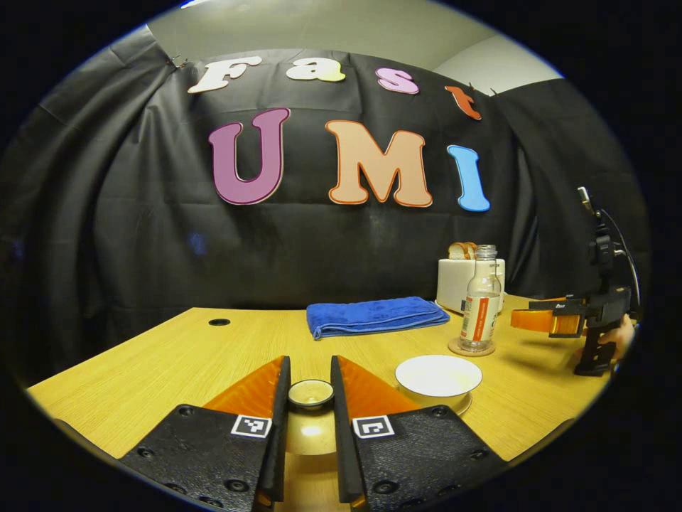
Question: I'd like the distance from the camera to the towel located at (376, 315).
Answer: Maybe 51.2 centimetres.

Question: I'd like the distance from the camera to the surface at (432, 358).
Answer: Maybe 19.5 centimetres.

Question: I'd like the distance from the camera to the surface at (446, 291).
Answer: Maybe 61.4 centimetres.

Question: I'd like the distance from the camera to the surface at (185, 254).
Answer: Maybe 54.8 centimetres.

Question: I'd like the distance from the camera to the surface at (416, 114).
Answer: Maybe 66.6 centimetres.

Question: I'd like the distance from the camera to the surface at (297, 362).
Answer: Maybe 30.6 centimetres.

